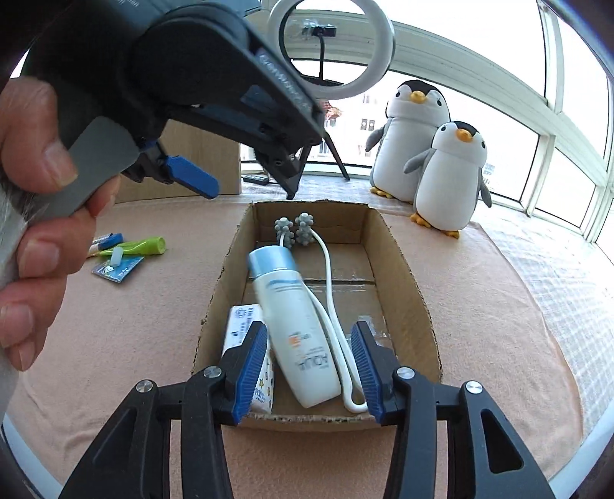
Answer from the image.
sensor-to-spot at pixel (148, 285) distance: 0.26 m
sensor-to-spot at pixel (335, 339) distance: 0.19 m
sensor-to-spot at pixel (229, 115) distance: 0.09 m
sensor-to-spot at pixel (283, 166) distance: 0.13 m
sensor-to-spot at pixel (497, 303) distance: 0.26 m
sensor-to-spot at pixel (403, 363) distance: 0.19 m
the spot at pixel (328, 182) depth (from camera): 0.55 m
